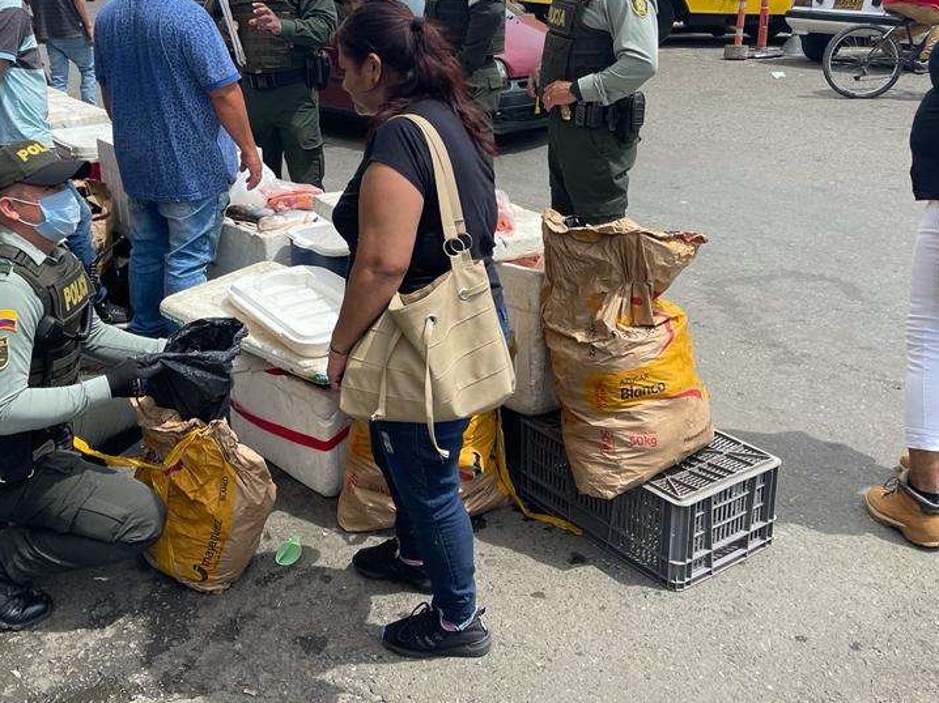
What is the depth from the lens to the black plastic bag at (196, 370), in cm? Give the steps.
Edge pixels: (208, 318), (184, 420)
Physical size parallel to the image plane ~ 30.5 cm
Apparent size = sqrt((208 - 184)**2 + (420 - 318)**2) = 105 px
Focal length ~ 1000 px
Distance from the camera = focal length * physical size / apparent size = 1000 * 30.5 / 105 = 290.5 cm
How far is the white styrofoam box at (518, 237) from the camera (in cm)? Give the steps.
Edge pixels: (516, 204), (516, 261)
Physical size parallel to the image plane ~ 20.4 cm
Apparent size = 261 - 204 = 57 px
Distance from the camera = focal length * physical size / apparent size = 1000 * 20.4 / 57 = 357.9 cm
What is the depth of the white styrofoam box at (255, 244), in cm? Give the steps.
Edge pixels: (215, 251), (290, 250)
Physical size parallel to the image plane ~ 32.7 cm
Apparent size = sqrt((290 - 215)**2 + (251 - 250)**2) = 75 px
Distance from the camera = focal length * physical size / apparent size = 1000 * 32.7 / 75 = 436.0 cm
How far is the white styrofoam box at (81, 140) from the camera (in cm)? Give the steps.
Edge pixels: (54, 140), (111, 137)
Physical size parallel to the image plane ~ 30.7 cm
Apparent size = sqrt((111 - 54)**2 + (140 - 137)**2) = 57 px
Distance from the camera = focal length * physical size / apparent size = 1000 * 30.7 / 57 = 538.6 cm
